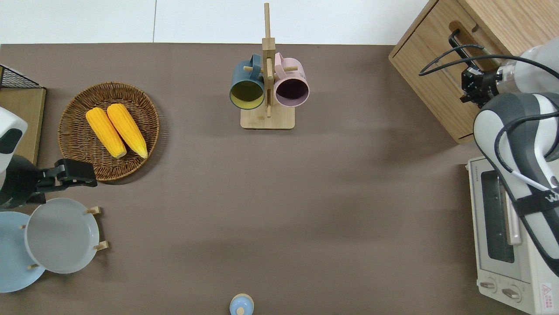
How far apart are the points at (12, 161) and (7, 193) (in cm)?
3.9
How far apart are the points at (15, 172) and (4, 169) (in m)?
0.027
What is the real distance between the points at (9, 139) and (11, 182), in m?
0.058
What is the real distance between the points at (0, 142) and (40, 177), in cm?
8.9
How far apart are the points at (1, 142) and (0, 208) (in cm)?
10.7
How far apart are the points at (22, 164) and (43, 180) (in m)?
0.037
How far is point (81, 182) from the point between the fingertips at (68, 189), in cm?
7.2
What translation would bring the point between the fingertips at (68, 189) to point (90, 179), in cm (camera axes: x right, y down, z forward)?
6.8, -2.0, -4.9
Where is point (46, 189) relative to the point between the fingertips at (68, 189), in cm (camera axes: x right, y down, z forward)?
2.7, -0.9, -8.5
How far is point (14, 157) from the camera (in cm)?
38.6
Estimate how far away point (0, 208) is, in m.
0.380
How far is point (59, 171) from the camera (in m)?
0.425
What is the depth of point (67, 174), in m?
0.426
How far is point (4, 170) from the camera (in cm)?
34.9
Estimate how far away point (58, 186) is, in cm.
44.9
